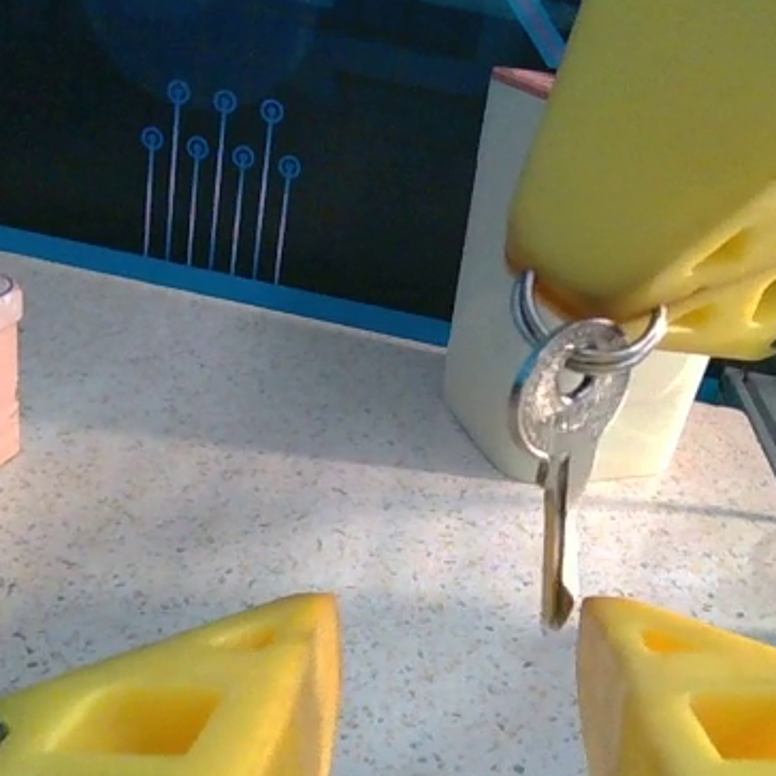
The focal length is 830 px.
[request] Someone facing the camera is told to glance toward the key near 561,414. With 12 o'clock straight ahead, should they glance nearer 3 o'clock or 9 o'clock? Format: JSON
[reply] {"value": "9 o'clock"}
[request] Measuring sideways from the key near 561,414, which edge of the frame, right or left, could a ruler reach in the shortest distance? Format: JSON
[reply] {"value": "right"}
